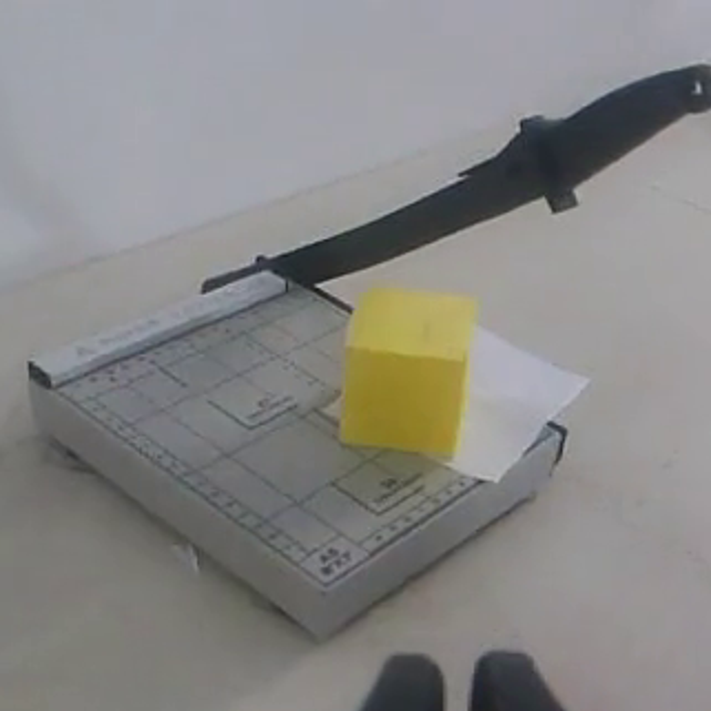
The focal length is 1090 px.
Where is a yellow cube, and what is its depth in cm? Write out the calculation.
Position in the image: (408, 342)
Opposite edges: (397, 448), (416, 292)
Size in the image = sqrt((416 - 397)^2 + (448 - 292)^2) = 157 px
Physical size: about 8.0 cm
Distance = focal length * physical size / size in the image = 1090 * 8.0 / 157 = 55.5 cm
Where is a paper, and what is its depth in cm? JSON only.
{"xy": [521, 388], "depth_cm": 59.7}
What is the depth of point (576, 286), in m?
0.769
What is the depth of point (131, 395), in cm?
56.6
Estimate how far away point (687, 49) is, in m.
1.131
